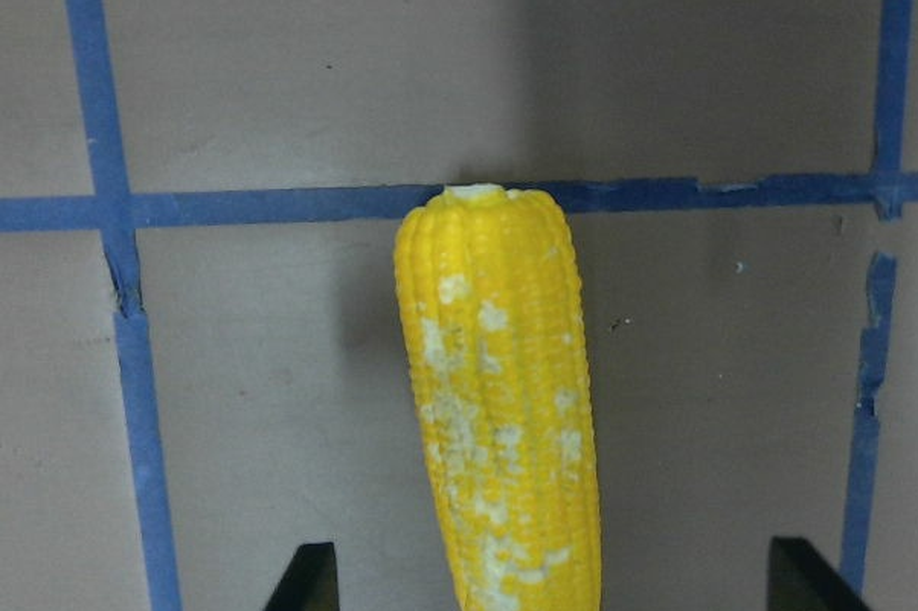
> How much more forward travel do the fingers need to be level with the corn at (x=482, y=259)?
2.1 centimetres
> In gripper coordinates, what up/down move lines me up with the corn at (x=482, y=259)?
Up 6.6 centimetres
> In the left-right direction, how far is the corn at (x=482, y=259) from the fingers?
Left 1.5 centimetres
